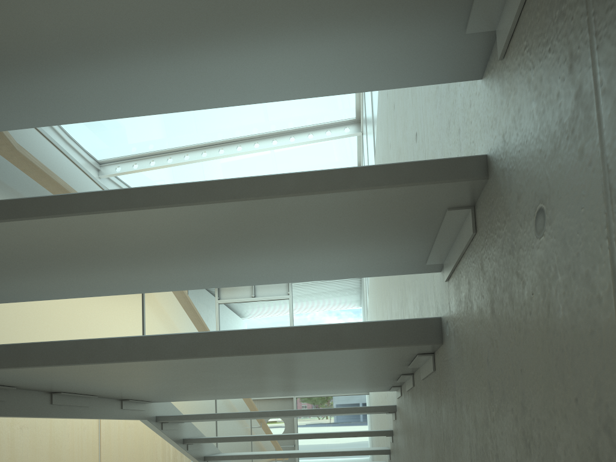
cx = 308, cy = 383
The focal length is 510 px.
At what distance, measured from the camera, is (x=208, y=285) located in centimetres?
128

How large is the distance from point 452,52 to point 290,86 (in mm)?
240

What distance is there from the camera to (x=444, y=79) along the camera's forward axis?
78cm

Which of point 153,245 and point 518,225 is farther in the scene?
point 153,245

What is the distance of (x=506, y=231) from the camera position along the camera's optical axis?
70 cm

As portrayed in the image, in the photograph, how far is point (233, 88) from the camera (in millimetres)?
783

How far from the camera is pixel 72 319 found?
7.85 feet

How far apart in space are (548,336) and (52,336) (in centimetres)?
217

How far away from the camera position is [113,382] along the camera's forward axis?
1.88m

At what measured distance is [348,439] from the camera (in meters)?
13.0

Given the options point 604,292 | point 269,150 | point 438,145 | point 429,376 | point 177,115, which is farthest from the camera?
point 269,150

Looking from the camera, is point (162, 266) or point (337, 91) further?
point (162, 266)

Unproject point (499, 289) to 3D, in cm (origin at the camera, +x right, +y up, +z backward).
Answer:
(28, 14, -75)

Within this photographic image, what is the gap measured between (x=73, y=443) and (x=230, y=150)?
5.39 metres

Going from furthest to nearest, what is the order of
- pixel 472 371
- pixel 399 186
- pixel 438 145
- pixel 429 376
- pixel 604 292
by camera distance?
pixel 429 376, pixel 438 145, pixel 472 371, pixel 399 186, pixel 604 292

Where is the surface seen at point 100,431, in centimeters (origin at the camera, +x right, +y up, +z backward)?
(-358, -82, -882)

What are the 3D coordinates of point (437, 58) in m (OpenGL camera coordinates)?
(0.19, 0.47, -0.74)

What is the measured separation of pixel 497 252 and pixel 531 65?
0.80 ft

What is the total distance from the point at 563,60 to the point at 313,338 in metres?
0.87

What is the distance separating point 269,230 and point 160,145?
8.63 meters

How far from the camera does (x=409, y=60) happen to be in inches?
29.1

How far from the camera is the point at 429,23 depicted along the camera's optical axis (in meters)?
0.67

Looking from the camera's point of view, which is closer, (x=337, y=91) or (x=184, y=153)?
(x=337, y=91)
